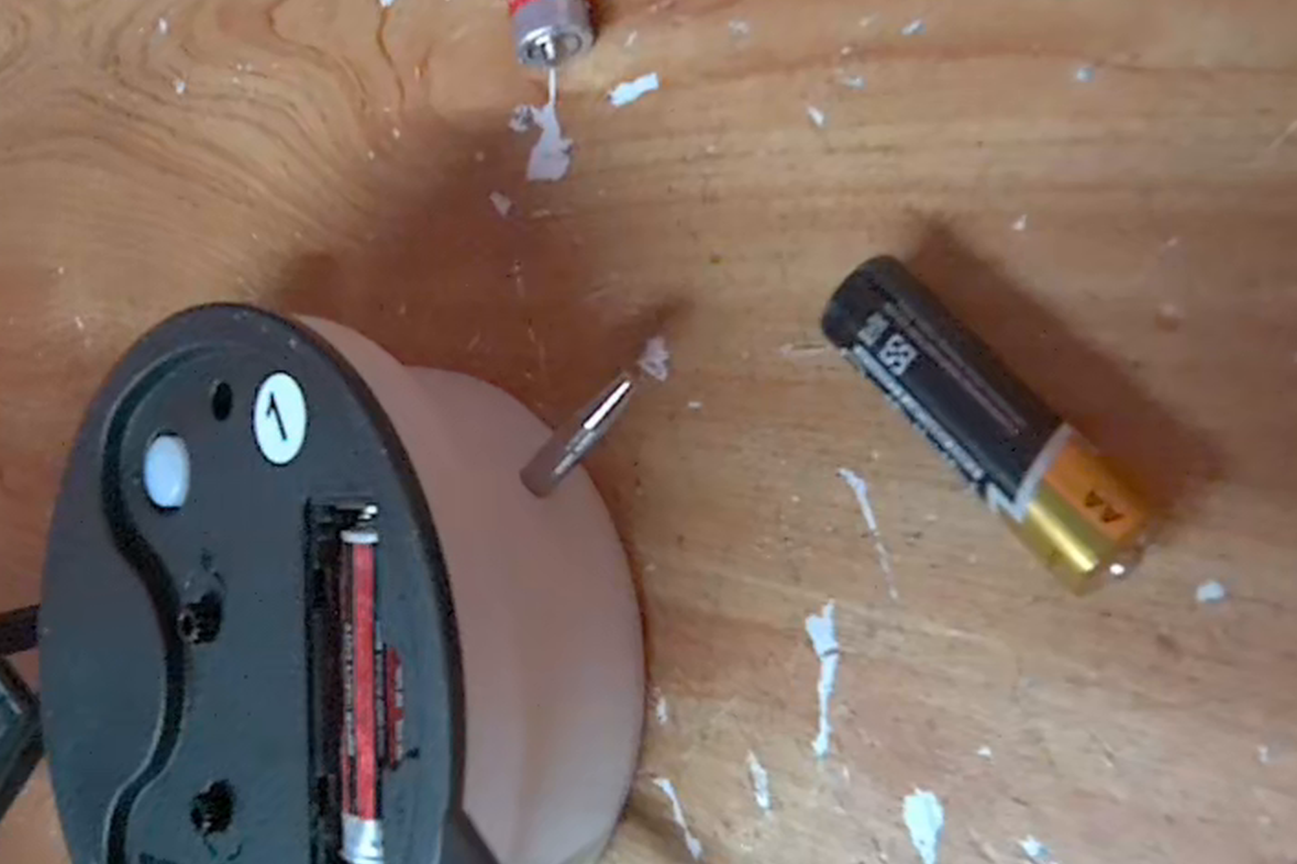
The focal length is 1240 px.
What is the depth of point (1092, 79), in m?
0.159
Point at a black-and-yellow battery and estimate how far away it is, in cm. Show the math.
Location: (1039, 474)
Edges: (845, 280), (1129, 564)
Apparent span = √((1129 − 845)² + (564 − 280)²) = 402 px
Real span ≈ 4.9 cm
Distance from the camera = focal length × real span / apparent span = 1240 × 4.9 / 402 = 15.1 cm
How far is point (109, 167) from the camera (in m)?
0.336
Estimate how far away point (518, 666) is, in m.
0.179
